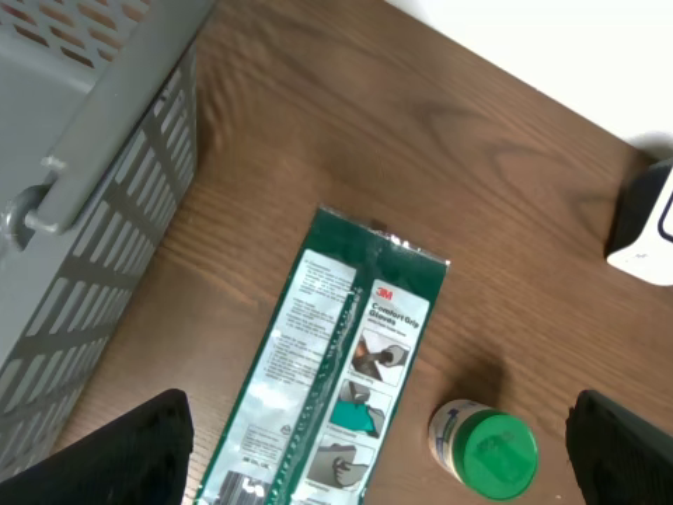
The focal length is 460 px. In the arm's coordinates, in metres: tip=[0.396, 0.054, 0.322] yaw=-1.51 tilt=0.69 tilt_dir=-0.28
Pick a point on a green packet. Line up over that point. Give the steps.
Green packet: at (309, 422)
Spot straight below the gripper: (277, 357)
Gap right in the picture ≈ 0.029 m
Gap up in the picture ≈ -0.054 m
Picture right, in the arm's axes = (cos(yaw), sin(yaw)) = (cos(-1.51), sin(-1.51)) = (0.061, -0.998)
Picture up, in the arm's axes = (-sin(yaw), cos(yaw)) = (0.998, 0.061)
Move = gap right × picture right + gap up × picture up = 0.029 × (0.061, -0.998) + (-0.054) × (0.998, 0.061) = (-0.052, -0.032) m
Target = tip + move = (0.396, 0.054) + (-0.052, -0.032) = (0.344, 0.022) m
Length of the move = √((-0.052)² + (-0.032)²) = 0.061 m
Lined up before the move (within 0.02 m)? 0.061 ≥ 0.02, so no
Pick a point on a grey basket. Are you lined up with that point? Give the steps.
Grey basket: at (62, 149)
Spot straight below the gripper: (277, 357)
Gap right in the picture ≈ -0.084 m
Gap up in the picture ≈ 0.071 m
Picture right, in the arm's axes = (cos(yaw), sin(yaw)) = (cos(-1.51), sin(-1.51)) = (0.061, -0.998)
Picture up, in the arm's axes = (-sin(yaw), cos(yaw)) = (0.998, 0.061)
Move = gap right × picture right + gap up × picture up = -0.084 × (0.061, -0.998) + 0.071 × (0.998, 0.061) = (0.066, 0.088) m
Target = tip + move = (0.396, 0.054) + (0.066, 0.088) = (0.462, 0.142) m
Length of the move = √(0.066² + 0.088²) = 0.110 m
Lined up (within 0.02 m)? 0.110 ≥ 0.02, so no
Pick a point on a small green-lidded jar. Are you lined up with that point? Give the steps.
Small green-lidded jar: at (483, 446)
Spot straight below the gripper: (277, 357)
Gap right in the picture ≈ 0.157 m
Gap up in the picture ≈ -0.066 m
Picture right, in the arm's axes = (cos(yaw), sin(yaw)) = (cos(-1.51), sin(-1.51)) = (0.061, -0.998)
Picture up, in the arm's axes = (-sin(yaw), cos(yaw)) = (0.998, 0.061)
Move = gap right × picture right + gap up × picture up = 0.157 × (0.061, -0.998) + (-0.066) × (0.998, 0.061) = (-0.056, -0.161) m
Target = tip + move = (0.396, 0.054) + (-0.056, -0.161) = (0.340, -0.107) m
Length of the move = √((-0.056)² + (-0.161)²) = 0.170 m
Lined up (within 0.02 m)? 0.170 ≥ 0.02, so no
